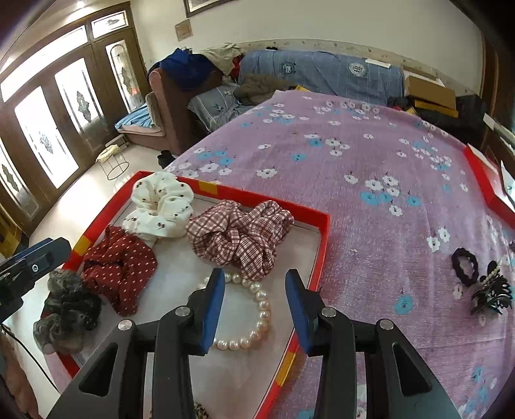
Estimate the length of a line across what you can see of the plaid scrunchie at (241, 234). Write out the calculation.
True span: about 7.6 cm
Edge pixels: (203, 212), (276, 248)
Span in the image = sqrt((276 - 203)^2 + (248 - 212)^2) = 81 px
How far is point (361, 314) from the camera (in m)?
0.14
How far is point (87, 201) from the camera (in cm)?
171.8
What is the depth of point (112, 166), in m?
2.06
